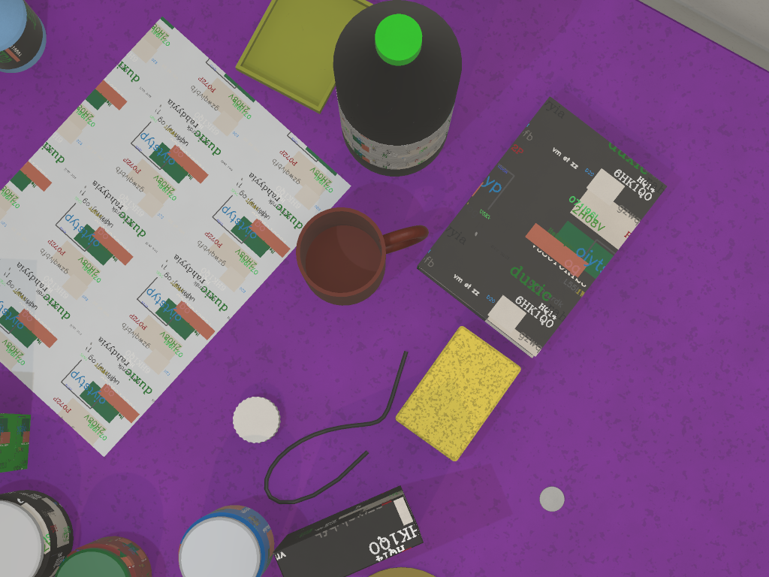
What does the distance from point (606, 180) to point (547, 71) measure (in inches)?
4.27

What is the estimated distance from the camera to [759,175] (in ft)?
4.497

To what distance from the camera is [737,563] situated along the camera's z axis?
53.00 inches

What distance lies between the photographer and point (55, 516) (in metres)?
1.297

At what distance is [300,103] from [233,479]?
12.24 inches

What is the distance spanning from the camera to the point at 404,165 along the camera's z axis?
1.314 m

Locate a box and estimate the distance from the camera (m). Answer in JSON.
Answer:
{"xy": [351, 539], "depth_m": 1.167}

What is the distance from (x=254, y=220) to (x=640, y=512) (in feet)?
1.284

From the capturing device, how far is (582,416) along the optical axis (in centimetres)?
135.5

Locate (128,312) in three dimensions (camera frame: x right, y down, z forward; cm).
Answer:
(-20.8, 1.9, 136.1)

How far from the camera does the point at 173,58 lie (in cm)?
137.7

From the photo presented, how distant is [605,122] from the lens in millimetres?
1374

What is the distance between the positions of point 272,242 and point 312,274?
0.043m

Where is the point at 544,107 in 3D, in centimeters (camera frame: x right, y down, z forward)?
(12.8, -14.5, 134.3)

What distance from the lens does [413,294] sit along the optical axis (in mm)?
1363
